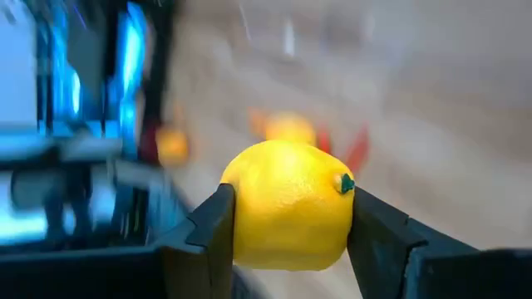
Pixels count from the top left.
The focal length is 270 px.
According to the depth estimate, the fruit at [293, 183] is 8.9cm from the camera.
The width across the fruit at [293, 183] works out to 3.9cm.
